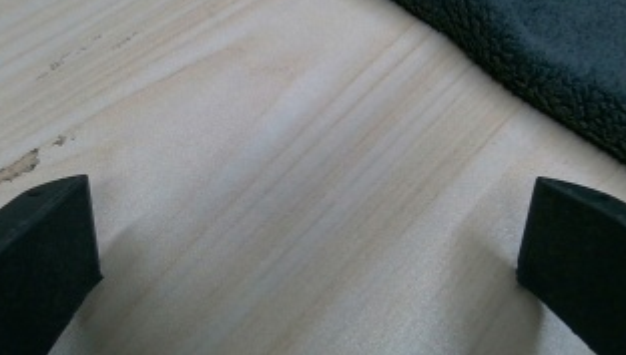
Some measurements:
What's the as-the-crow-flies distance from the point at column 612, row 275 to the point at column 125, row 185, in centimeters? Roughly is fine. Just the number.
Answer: 10
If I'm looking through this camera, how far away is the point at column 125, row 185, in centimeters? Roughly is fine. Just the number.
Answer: 10
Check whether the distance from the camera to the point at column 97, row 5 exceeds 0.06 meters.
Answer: Yes
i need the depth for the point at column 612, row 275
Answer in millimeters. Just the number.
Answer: 71
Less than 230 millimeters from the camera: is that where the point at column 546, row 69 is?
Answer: Yes
